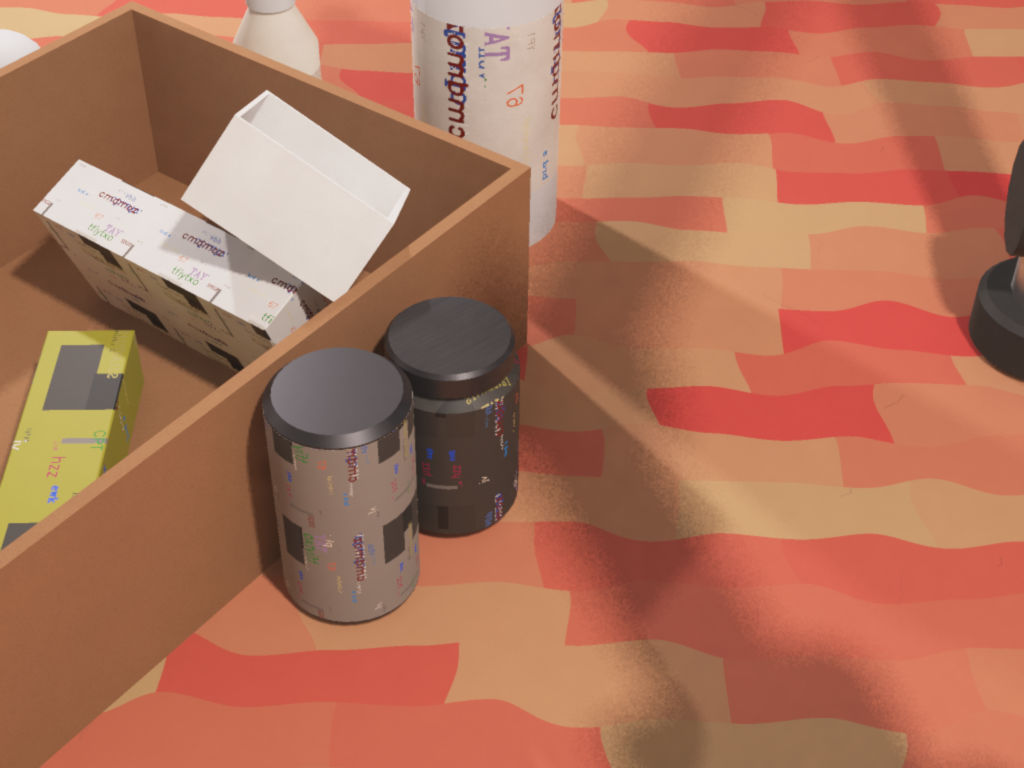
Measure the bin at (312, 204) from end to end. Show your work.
Physical size ≈ 9.1 cm
Edges: (218, 141), (376, 247)
Size in pixels = sqrt((376 - 218)^2 + (247 - 141)^2) = 190 px
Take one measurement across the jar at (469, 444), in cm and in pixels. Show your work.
Physical size ≈ 11.8 cm
Edges: (439, 297), (486, 526)
Size in pixels = sqrt((486 - 439)^2 + (526 - 297)^2) = 234 px
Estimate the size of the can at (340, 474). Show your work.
Physical size ≈ 13.2 cm
Edges: (334, 348), (349, 622)
Size in pixels = sqrt((349 - 334)^2 + (622 - 348)^2) = 274 px
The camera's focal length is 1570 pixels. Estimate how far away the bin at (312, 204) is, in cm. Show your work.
Distance = focal length * physical size / size in pixels = 1570 * 9.1 / 190 = 75.2 cm
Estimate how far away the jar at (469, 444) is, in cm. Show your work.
Distance = focal length * physical size / size in pixels = 1570 * 11.8 / 234 = 79.2 cm
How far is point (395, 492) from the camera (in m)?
0.70
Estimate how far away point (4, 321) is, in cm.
90.7
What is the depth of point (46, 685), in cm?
66.3
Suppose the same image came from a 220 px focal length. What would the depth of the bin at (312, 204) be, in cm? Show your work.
Distance = focal length * physical size / size in pixels = 220 * 9.1 / 190 = 10.5 cm
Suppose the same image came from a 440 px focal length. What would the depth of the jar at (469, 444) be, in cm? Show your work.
Distance = focal length * physical size / size in pixels = 440 * 11.8 / 234 = 22.2 cm
